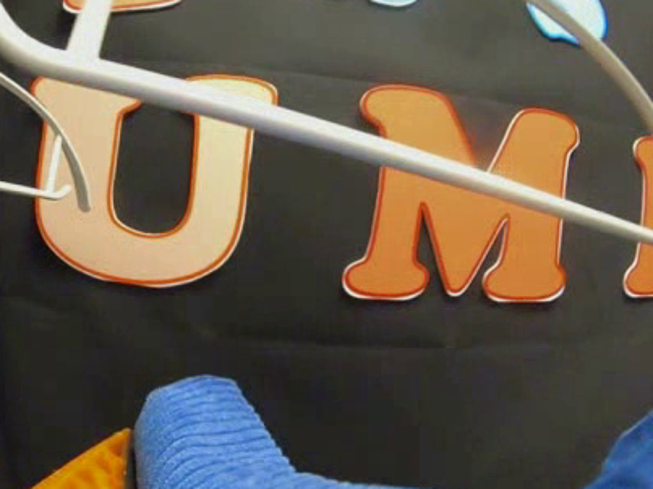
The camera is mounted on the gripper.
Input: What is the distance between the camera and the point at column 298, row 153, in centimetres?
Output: 65.7 cm.
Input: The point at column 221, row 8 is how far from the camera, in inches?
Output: 24.6 in.
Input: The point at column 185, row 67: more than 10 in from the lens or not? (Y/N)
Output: Y.
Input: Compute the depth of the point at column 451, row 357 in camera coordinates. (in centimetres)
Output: 70.1 cm.
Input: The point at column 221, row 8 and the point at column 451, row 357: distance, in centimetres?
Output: 62.5 cm.
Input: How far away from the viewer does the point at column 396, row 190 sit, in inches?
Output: 26.2 in.
